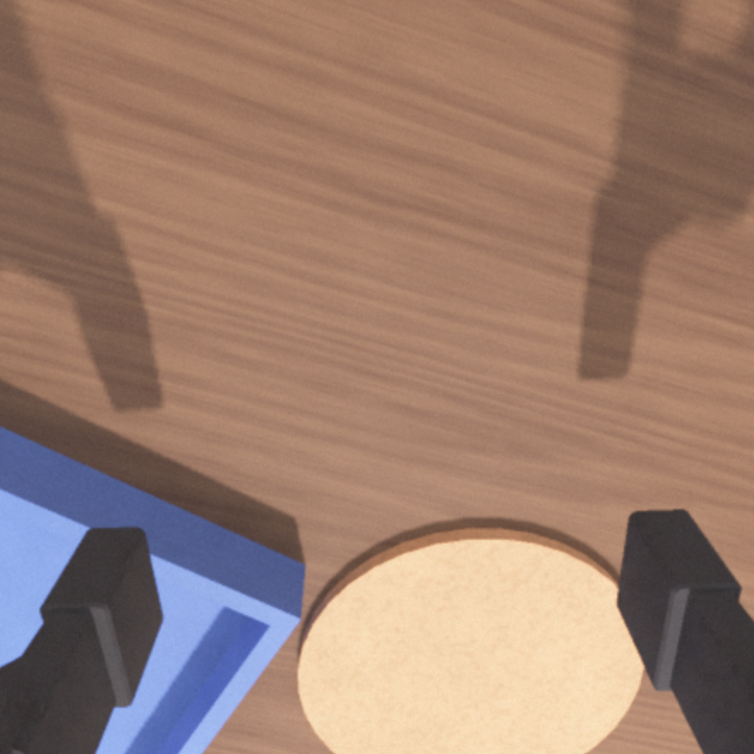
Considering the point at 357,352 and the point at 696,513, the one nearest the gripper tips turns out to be the point at 357,352.
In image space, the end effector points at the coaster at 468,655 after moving down.
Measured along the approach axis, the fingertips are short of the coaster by 2.9 centimetres.
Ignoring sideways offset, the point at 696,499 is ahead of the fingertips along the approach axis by 3.5 centimetres.
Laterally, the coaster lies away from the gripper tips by 2.2 centimetres to the right.
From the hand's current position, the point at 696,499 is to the right.
